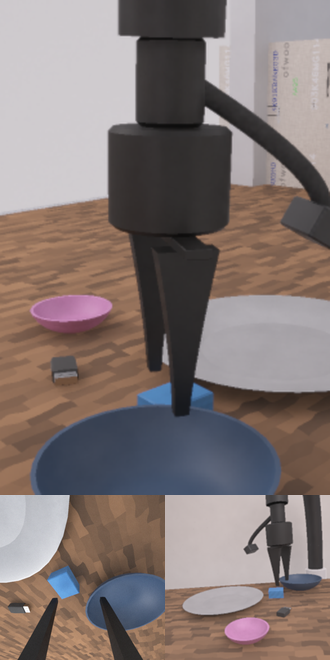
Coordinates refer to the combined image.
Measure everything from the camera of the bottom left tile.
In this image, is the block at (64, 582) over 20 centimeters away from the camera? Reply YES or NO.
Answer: NO
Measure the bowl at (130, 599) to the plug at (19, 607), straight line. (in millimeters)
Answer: 231 millimeters
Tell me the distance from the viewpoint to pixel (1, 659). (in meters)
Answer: 0.350 meters
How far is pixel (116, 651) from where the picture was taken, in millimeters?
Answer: 79 millimeters
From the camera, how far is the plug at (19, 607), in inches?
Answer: 7.1 inches
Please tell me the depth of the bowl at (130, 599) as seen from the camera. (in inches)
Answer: 7.4 inches
